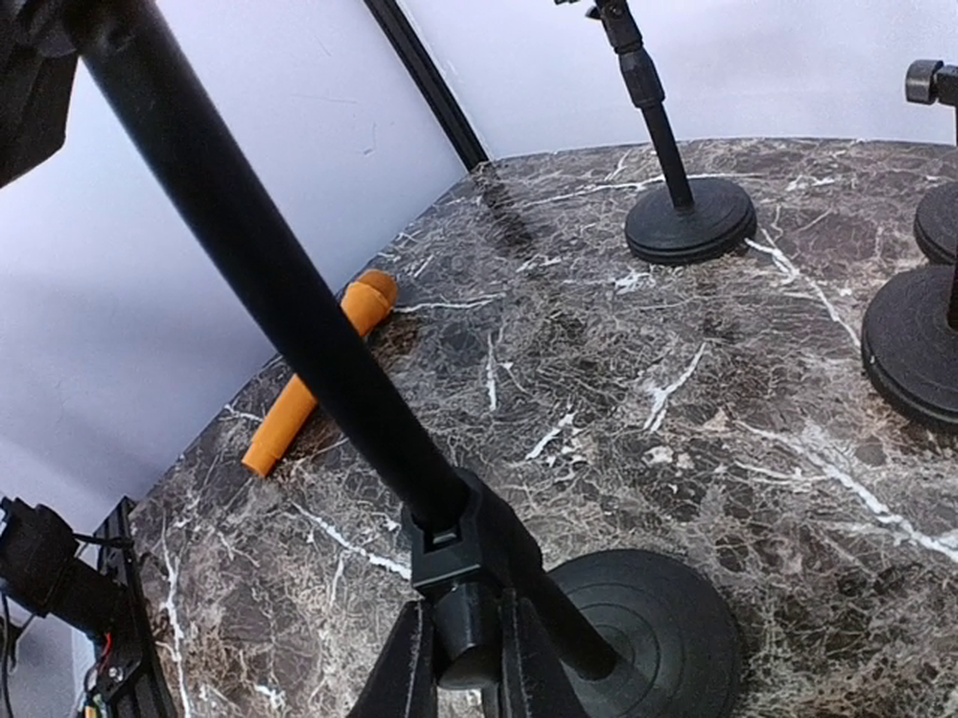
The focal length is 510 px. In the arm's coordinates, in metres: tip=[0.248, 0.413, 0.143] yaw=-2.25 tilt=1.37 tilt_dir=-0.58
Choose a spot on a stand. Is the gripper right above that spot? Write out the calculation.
Stand: at (292, 322)
Where the gripper would land: (466, 620)
Error right in the picture ≈ 0.005 m (as if seen from straight overhead; perspective puts the point's pixel left of the landing spot)
Error up in the picture ≈ 0.016 m
Picture right, in the arm's axes = (cos(yaw), sin(yaw)) = (cos(-2.25), sin(-2.25)) = (-0.628, -0.778)
Picture up, in the arm's axes = (-sin(yaw), cos(yaw)) = (0.778, -0.628)
Move = error right × picture right + error up × picture up = 0.005 × (-0.628, -0.778) + 0.016 × (0.778, -0.628) = (0.009, -0.014) m
Goal = tip + move = (0.248, 0.413) + (0.009, -0.014) = (0.257, 0.399) m
Length of the move = √(0.009² + (-0.014)²) = 0.017 m
Lined up (within 0.02 m)? 0.017 < 0.02, so yes
